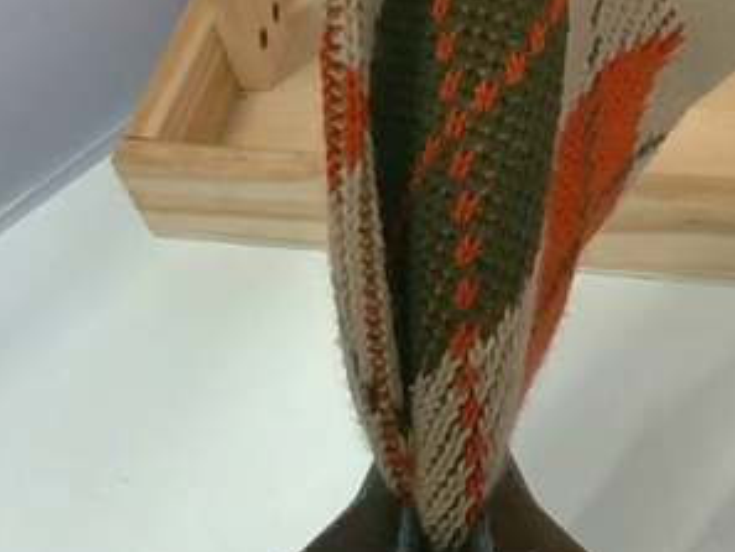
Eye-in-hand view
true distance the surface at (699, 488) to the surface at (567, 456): 5.1 centimeters
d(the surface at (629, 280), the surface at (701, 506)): 10.7 centimeters
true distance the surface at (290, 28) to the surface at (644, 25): 44.4 centimeters
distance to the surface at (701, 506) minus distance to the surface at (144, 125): -10.1 centimeters
